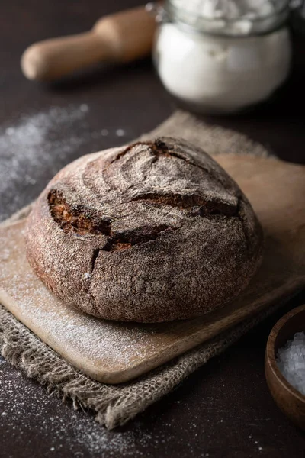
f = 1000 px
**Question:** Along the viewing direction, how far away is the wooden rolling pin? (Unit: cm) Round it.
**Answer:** Roughly 117 cm

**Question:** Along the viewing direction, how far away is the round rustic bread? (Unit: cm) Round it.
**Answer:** Roughly 80 cm

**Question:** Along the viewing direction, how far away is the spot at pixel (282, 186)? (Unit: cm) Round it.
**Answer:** Roughly 95 cm

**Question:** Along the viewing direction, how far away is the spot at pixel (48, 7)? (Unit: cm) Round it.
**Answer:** Roughly 137 cm

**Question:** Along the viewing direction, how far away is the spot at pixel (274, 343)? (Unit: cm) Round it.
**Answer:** Roughly 76 cm

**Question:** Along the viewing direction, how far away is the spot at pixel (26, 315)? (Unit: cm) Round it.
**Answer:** Roughly 82 cm

